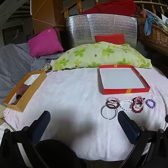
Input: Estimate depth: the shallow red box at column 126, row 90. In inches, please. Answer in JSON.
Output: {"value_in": 13.0}
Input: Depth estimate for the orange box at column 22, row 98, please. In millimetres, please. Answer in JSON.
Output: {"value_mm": 331}
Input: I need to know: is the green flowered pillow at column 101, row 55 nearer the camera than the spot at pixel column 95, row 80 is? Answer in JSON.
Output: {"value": false}
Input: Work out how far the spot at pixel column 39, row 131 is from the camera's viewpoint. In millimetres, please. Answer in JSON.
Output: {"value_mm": 65}
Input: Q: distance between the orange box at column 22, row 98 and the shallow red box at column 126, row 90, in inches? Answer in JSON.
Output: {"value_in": 20.9}
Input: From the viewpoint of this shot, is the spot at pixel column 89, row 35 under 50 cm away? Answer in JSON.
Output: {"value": false}
